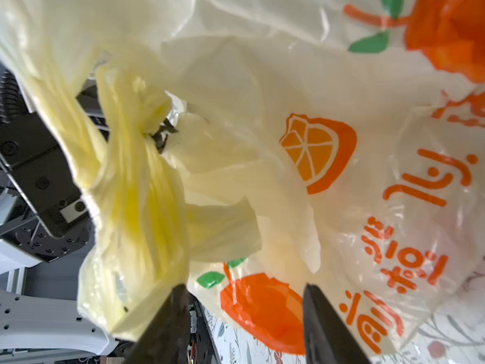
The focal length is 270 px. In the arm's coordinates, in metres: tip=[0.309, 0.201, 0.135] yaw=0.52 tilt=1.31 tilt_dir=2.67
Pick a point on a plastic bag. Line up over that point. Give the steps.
Plastic bag: pixel (295, 17)
Where the gripper would land: (403, 297)
Offset right in the image ≈ 0.064 m, after correcting for the viewing angle (in raw pixels, the point is left of the landing spot)
Offset up in the image ≈ 0.055 m
Image right, in the arm's axes = (cos(yaw), sin(yaw)) = (cos(0.52), sin(0.52)) = (0.868, 0.497)
Image up, in the arm's axes = (-sin(yaw), cos(yaw)) = (-0.497, 0.868)
Move = offset right × image right + offset up × image up = 0.064 × (0.868, 0.497) + 0.055 × (-0.497, 0.868) = (0.028, 0.080) m
Goal = tip + move = (0.309, 0.201) + (0.028, 0.080) = (0.337, 0.281) m
Distance to move = √(0.028² + 0.080²) = 0.085 m
Lined up already (within 0.02 m)? 0.085 ≥ 0.02, so no
